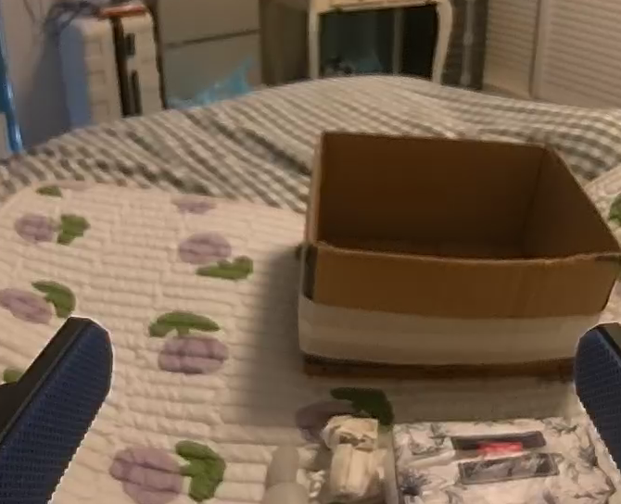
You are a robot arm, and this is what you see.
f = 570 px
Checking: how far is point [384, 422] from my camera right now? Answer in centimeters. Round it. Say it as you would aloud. Thirty-seven centimetres.
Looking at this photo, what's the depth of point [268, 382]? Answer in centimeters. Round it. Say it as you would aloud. Thirty-nine centimetres.
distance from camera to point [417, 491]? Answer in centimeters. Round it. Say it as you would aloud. Twenty-six centimetres.
